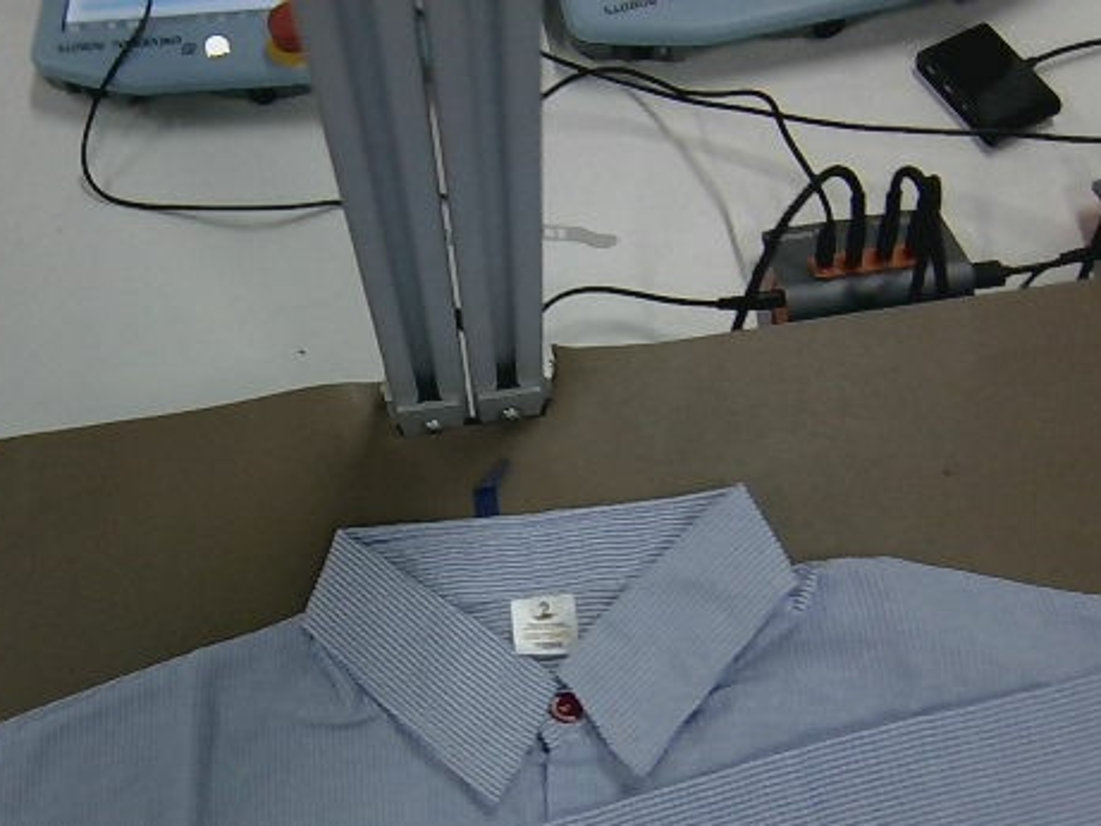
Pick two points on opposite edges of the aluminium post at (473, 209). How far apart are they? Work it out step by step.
Real size ≈ 6.0 cm
Opposite edges: (348, 217), (541, 205)
Size in pixels = √((541 - 348)² + (217 - 205)²) = 193 px
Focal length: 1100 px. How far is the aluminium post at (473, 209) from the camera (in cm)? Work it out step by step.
Distance = focal length × real size / size in pixels = 1100 × 6.0 / 193 = 34.2 cm
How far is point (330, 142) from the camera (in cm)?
31.4
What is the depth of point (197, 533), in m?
0.469
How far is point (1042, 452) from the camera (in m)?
0.440
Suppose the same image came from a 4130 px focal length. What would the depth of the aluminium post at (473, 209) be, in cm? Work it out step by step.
Distance = focal length × real size / size in pixels = 4130 × 6.0 / 193 = 128.4 cm
